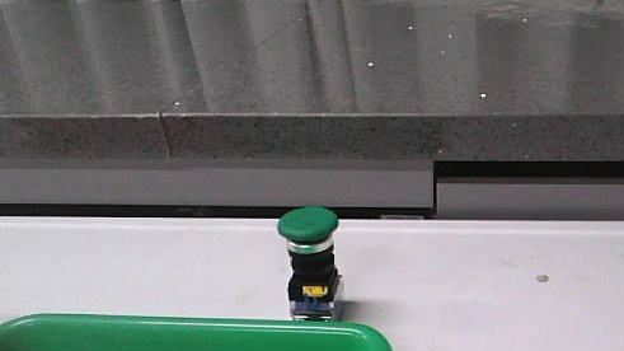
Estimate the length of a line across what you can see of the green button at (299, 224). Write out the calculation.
Actual size ≈ 3.6 cm
Edges: (278, 224), (337, 224)
Apparent size = 337 - 278 = 59 px
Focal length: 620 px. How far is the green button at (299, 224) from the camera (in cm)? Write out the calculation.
Distance from the camera = focal length × actual size / apparent size = 620 × 3.6 / 59 = 37.8 cm
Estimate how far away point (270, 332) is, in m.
0.379
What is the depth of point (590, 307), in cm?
43.2
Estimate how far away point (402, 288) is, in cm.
46.1
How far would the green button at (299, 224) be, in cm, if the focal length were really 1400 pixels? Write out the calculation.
Distance from the camera = focal length × actual size / apparent size = 1400 × 3.6 / 59 = 85.4 cm
